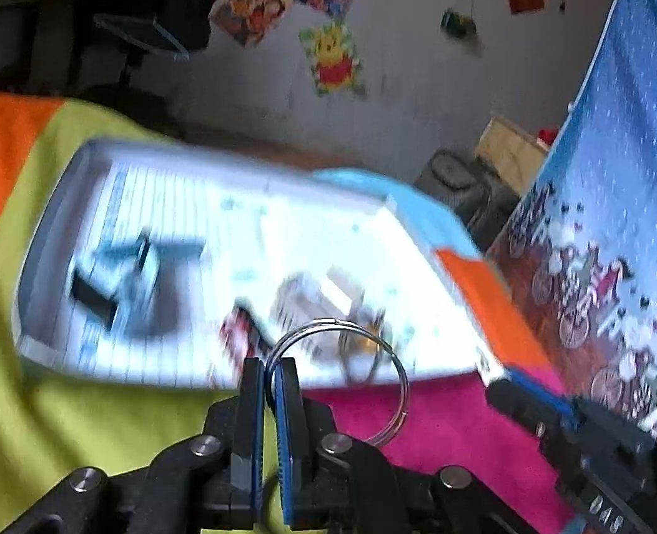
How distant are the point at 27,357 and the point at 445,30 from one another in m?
2.354

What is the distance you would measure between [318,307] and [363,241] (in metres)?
0.170

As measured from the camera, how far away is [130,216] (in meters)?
0.283

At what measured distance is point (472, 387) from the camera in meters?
0.329

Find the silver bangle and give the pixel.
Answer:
(397, 385)

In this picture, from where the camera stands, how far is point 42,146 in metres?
0.301

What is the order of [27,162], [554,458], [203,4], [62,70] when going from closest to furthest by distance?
[554,458] < [27,162] < [203,4] < [62,70]

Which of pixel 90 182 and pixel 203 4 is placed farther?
pixel 203 4

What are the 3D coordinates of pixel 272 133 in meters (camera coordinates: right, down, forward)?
(-0.295, -0.741, 2.031)

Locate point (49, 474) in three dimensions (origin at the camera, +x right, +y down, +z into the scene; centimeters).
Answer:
(-12.4, 9.7, 12.3)

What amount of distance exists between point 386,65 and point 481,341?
1999 millimetres

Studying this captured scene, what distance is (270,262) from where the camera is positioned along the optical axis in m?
0.322

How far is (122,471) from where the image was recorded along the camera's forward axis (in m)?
0.148

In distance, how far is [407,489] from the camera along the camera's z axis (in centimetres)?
6.9

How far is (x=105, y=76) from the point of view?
4.980ft

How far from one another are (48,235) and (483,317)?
41.7 cm

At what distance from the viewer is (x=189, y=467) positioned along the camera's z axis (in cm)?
6.5
